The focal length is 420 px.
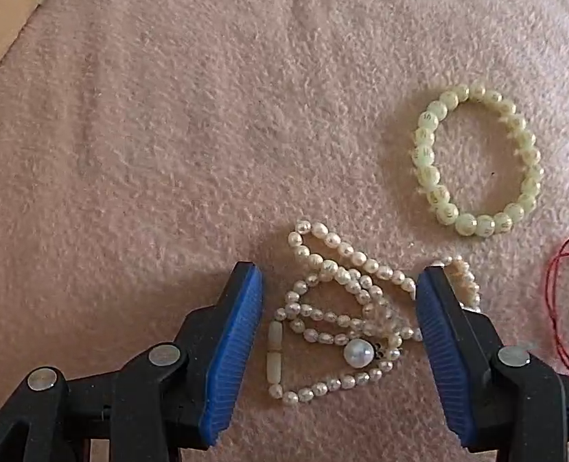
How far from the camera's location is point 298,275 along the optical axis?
0.129 meters

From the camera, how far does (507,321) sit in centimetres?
13.1

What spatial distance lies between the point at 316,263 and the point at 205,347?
0.166ft

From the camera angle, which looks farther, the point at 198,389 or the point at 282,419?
the point at 282,419

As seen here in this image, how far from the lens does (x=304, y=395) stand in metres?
0.118

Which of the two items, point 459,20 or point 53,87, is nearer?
point 53,87

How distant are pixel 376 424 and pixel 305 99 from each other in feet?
0.370

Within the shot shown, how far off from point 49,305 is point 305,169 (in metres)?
0.096

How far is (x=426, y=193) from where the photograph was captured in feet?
0.458

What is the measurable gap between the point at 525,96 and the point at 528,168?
4.0cm

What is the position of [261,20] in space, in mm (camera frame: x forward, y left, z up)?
(156, 11, 84)

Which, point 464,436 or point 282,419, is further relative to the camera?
point 282,419

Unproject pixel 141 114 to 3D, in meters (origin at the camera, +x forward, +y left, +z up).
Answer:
(0.138, 0.051, 0.039)

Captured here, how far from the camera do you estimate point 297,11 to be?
0.159 metres

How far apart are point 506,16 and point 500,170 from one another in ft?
0.315

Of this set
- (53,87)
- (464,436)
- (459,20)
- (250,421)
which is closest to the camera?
(464,436)

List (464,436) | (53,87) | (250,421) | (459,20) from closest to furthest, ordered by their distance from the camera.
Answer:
(464,436) → (250,421) → (53,87) → (459,20)

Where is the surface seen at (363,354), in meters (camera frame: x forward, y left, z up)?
(0.122, -0.023, -0.037)

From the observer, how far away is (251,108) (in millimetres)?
143

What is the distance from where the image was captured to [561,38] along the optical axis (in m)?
0.177

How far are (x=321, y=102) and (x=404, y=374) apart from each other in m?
0.098

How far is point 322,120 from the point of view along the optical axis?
0.145 metres

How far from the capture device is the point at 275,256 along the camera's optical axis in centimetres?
13.0
